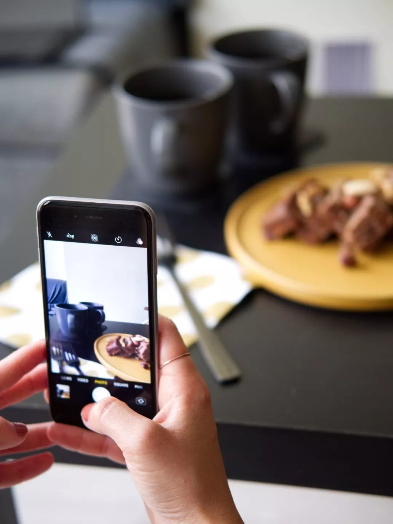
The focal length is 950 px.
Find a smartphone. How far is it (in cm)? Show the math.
Pixel: (98, 303)
Edge pixels: (82, 426), (93, 199)
Size in pixels = √((93 − 82)² + (426 − 199)²) = 227 px
Physical size ≈ 13.2 cm
Distance from the camera = focal length × physical size ÷ size in pixels = 950 × 13.2 ÷ 227 = 55.2 cm
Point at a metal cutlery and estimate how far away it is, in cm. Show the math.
Pixel: (205, 334)
Edge pixels: (159, 219), (229, 381)
Size in pixels = √((229 − 159)² + (381 − 219)²) = 176 px
Physical size ≈ 11.7 cm
Distance from the camera = focal length × physical size ÷ size in pixels = 950 × 11.7 ÷ 176 = 63.2 cm
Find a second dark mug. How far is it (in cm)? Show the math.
Pixel: (174, 124)
Edge pixels: (167, 194), (181, 60)
Size in pixels = √((181 − 167)² + (194 − 60)²) = 135 px
Physical size ≈ 11.1 cm
Distance from the camera = focal length × physical size ÷ size in pixels = 950 × 11.1 ÷ 135 = 78.1 cm
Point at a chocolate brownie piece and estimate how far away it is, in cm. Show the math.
Pixel: (281, 218)
Edge pixels: (269, 239), (295, 193)
Size in pixels = √((295 − 269)² + (239 − 193)²) = 53 px
Physical size ≈ 4.1 cm
Distance from the camera = focal length × physical size ÷ size in pixels = 950 × 4.1 ÷ 53 = 73.5 cm
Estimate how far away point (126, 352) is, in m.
0.561
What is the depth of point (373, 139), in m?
0.913
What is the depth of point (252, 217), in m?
0.774
